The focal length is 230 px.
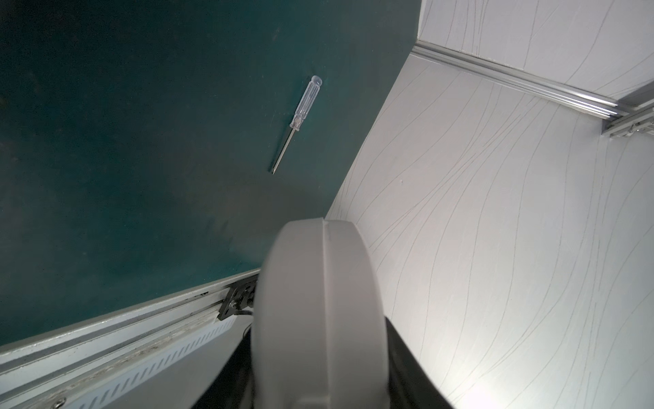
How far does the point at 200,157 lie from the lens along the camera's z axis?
0.219m

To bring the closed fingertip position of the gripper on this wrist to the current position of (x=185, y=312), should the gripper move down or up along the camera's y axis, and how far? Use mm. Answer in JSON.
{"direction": "down", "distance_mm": 94}

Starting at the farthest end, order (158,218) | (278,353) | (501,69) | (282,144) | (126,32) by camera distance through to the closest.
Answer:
(501,69) → (282,144) → (158,218) → (126,32) → (278,353)

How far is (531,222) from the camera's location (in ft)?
1.947

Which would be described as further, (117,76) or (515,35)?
(515,35)

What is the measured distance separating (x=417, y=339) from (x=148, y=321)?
0.640 m

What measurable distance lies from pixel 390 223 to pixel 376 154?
0.678 feet

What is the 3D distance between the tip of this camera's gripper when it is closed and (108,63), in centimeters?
18.4

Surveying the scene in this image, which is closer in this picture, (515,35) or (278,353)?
(278,353)

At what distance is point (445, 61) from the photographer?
0.694 m

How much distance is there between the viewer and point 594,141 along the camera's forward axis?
578 millimetres

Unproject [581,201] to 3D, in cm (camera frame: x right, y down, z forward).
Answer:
(64.2, 0.5, 56.9)

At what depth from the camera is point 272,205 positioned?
38.0cm

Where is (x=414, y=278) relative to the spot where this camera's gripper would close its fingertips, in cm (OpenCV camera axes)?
(25.9, 16.5, 56.5)

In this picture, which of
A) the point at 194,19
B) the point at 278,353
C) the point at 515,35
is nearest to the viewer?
the point at 278,353

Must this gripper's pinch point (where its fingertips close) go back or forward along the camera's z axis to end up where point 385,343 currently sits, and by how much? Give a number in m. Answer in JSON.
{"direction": "back", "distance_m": 0.032}

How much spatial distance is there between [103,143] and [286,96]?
18.9 cm

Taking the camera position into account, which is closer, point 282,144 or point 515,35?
point 282,144

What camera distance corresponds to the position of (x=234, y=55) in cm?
20.1

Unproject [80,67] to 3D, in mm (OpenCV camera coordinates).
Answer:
(-135, -68, 126)

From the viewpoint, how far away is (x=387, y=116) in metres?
0.729

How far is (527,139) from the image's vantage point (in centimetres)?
62.0

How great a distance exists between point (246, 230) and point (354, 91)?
321 mm

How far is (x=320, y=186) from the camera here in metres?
0.539

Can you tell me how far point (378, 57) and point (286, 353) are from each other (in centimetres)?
54.5

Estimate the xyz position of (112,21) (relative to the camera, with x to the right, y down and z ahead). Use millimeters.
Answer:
(-120, -93, 128)

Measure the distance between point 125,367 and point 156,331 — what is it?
40mm
